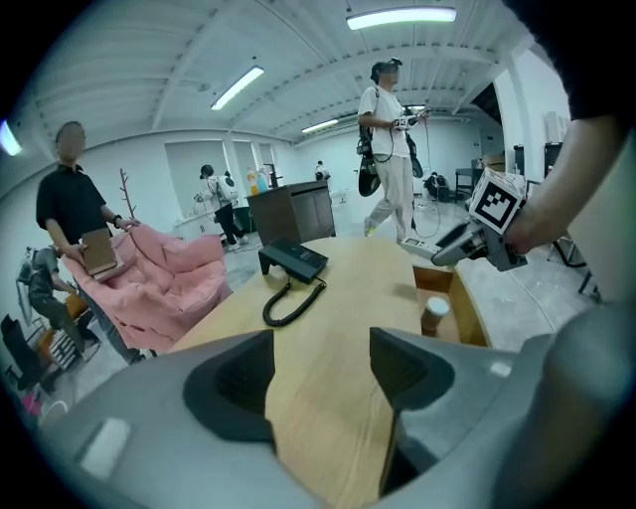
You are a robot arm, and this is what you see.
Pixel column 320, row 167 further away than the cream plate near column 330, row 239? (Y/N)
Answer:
can't see any cream plate
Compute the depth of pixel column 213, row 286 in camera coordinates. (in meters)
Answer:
0.60
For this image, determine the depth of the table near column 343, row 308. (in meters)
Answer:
0.30
